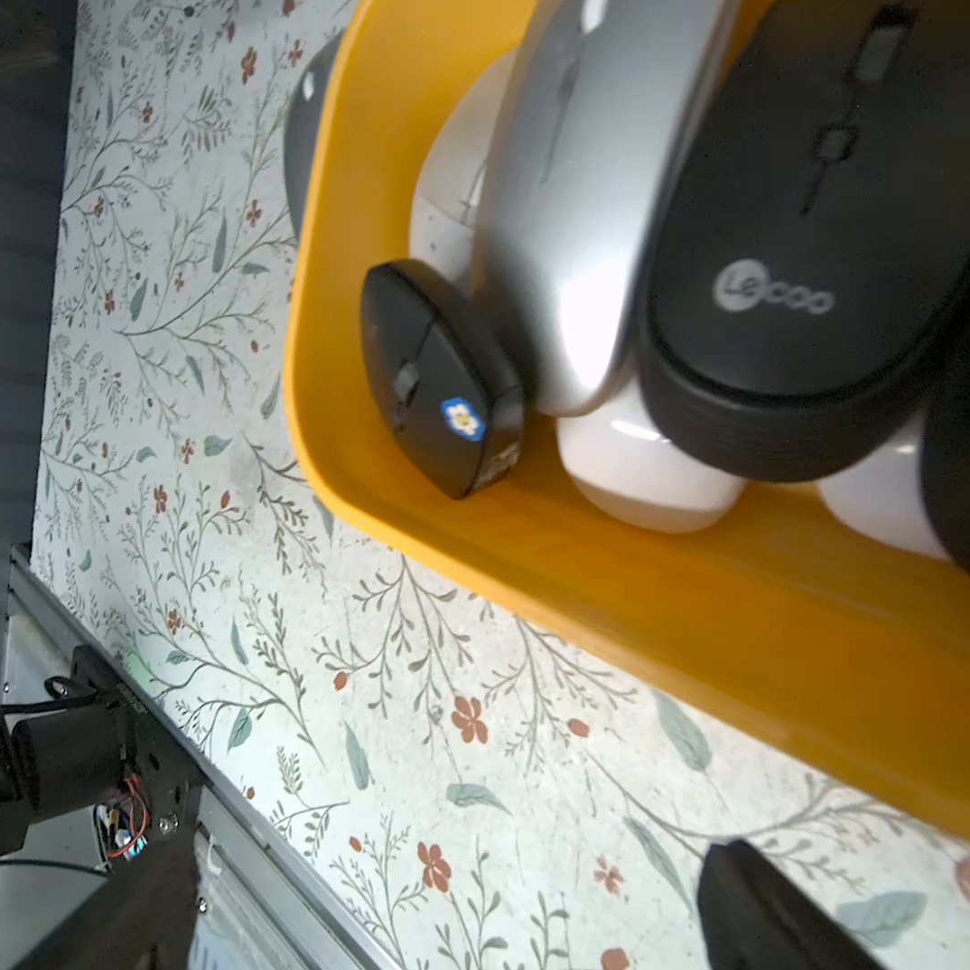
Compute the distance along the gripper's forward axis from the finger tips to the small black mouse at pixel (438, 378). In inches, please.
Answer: 3.5 in.
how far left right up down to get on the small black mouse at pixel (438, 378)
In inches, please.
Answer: Left by 0.2 in / up by 2.0 in.
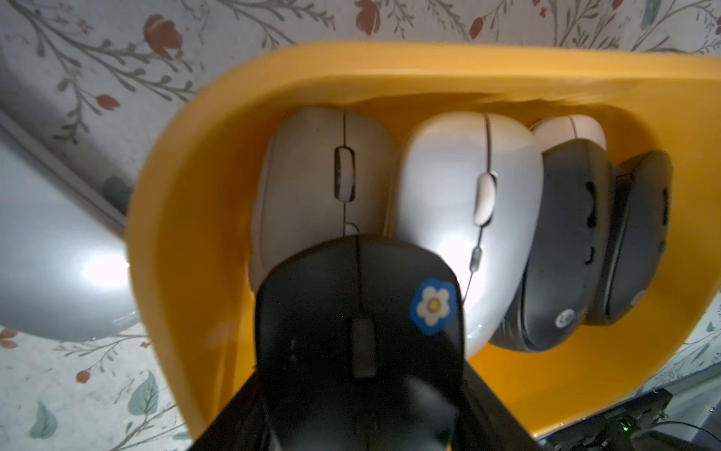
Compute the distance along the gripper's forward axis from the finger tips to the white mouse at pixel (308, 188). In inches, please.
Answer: 0.6 in.
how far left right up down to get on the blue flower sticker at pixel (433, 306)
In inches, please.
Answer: Right by 0.7 in / up by 1.7 in.
